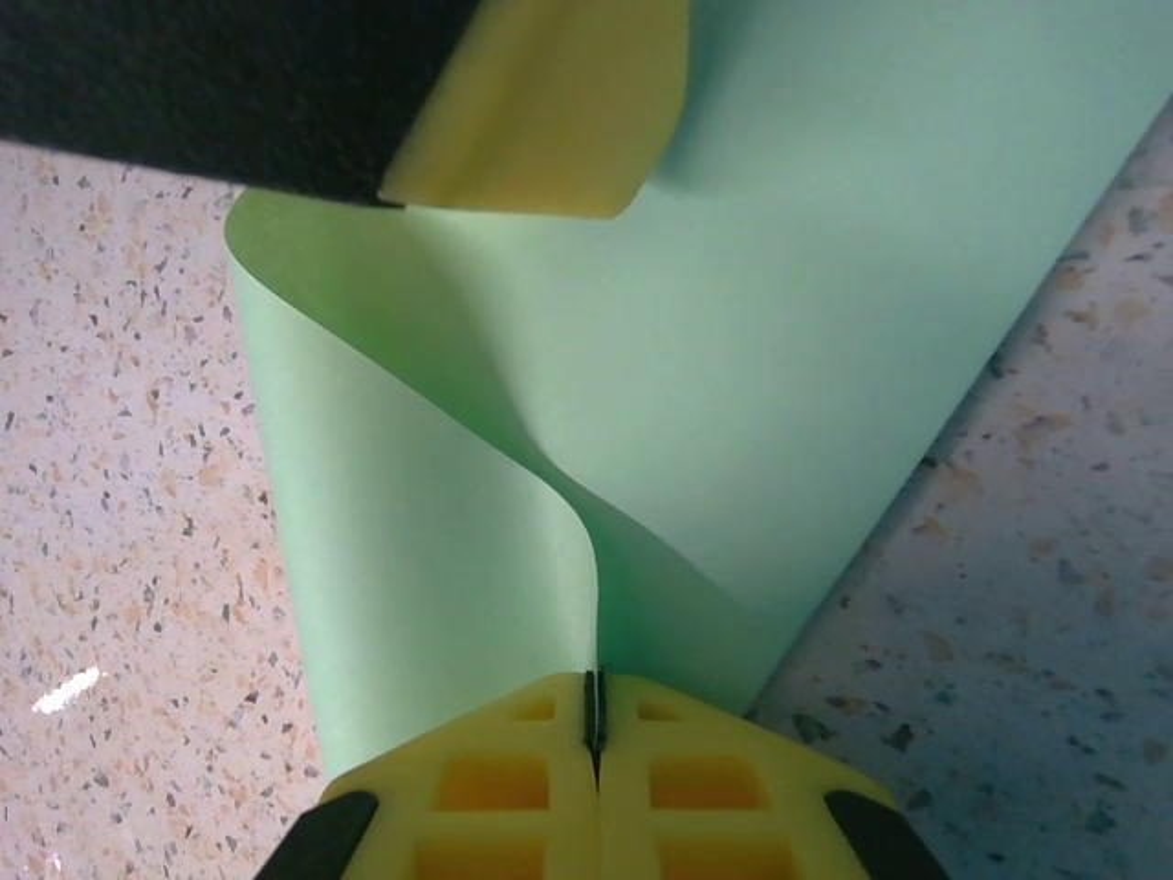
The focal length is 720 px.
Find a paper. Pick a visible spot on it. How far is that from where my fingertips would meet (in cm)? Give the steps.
Where the fingertips would meet: at (599, 714), depth ~ 9.3 cm
Paper: at (682, 395), depth ~ 8.9 cm
Ahead = object depth - fingertip depth = 8.9 - 9.3 = -0.4 cm
Right of the fingertips ~ 1.0 cm
Down from the fingertips ~ -4.1 cm
Straight-line distance = sqrt(ahead**2 + right**2 + down**2) = sqrt((-0.4)**2 + 1.0**2 + (-4.1)**2) = 4.2 cm
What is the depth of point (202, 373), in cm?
12.7
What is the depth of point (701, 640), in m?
0.09
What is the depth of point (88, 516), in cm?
14.2
